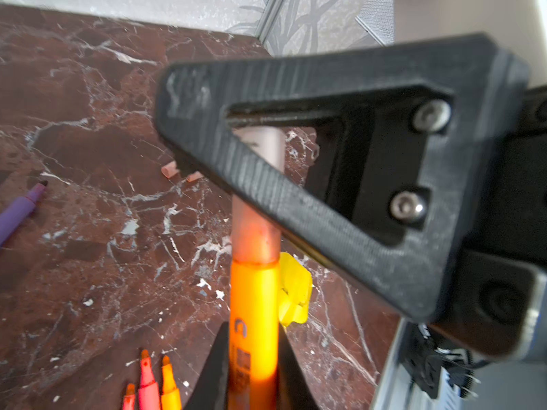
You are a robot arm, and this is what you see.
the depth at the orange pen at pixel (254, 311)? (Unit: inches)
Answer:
2.5 in
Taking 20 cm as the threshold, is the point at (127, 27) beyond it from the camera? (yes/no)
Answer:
yes
